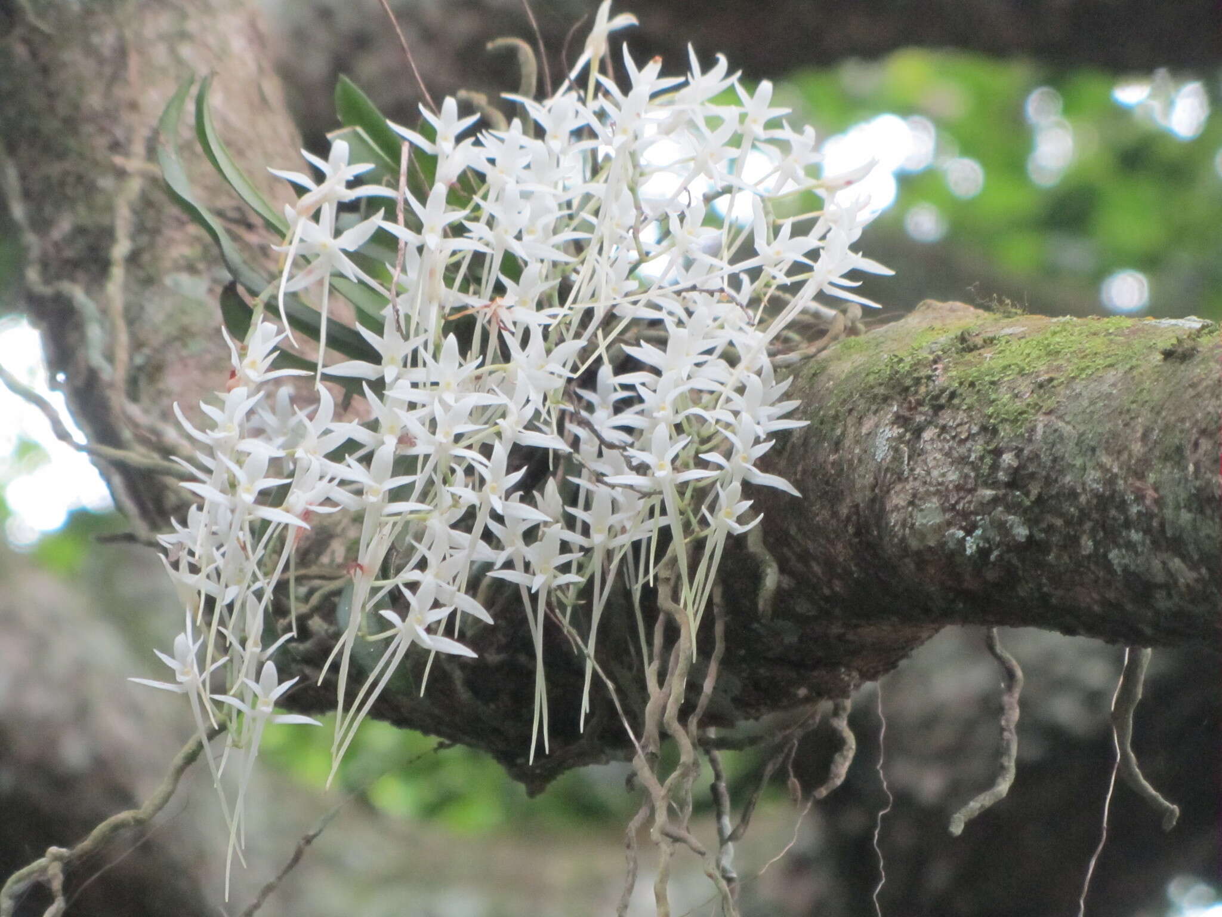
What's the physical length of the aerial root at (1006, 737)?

4.8cm

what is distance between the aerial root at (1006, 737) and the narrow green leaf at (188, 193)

23.7cm

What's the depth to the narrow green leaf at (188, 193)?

39.7cm

